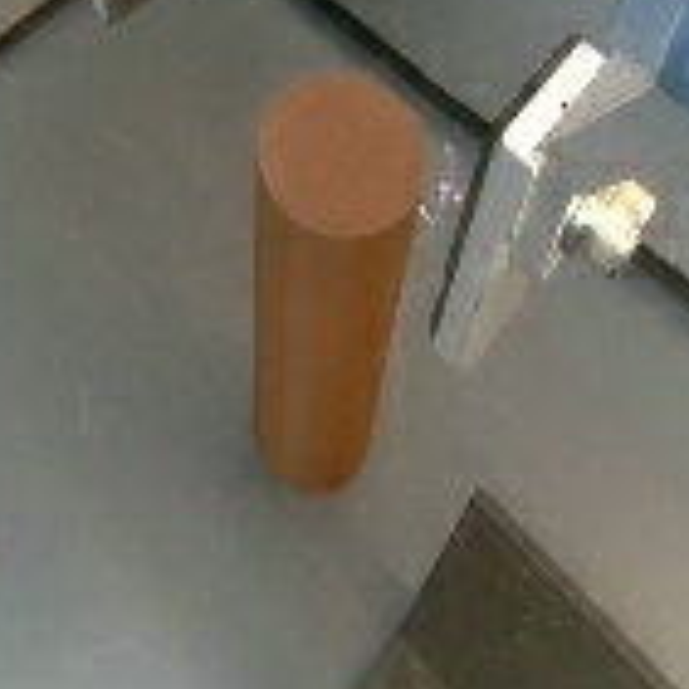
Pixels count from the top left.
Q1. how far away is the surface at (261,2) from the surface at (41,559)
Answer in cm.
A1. 21.7 centimeters

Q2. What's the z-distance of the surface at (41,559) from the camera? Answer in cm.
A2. 23.3 centimeters

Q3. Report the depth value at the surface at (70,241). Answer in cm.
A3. 28.4 centimeters

